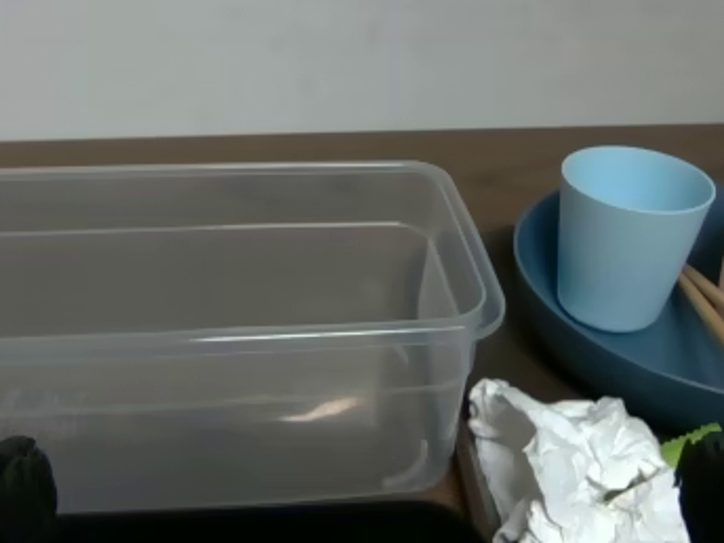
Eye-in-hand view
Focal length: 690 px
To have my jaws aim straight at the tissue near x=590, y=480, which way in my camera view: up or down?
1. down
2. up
1. down
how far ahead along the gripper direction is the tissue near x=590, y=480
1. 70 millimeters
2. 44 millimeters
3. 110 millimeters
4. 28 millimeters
3. 110 millimeters
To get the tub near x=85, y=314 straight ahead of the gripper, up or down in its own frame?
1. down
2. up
1. down
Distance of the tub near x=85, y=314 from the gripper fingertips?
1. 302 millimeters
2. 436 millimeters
1. 302 millimeters
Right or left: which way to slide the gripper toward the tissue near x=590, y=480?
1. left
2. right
2. right
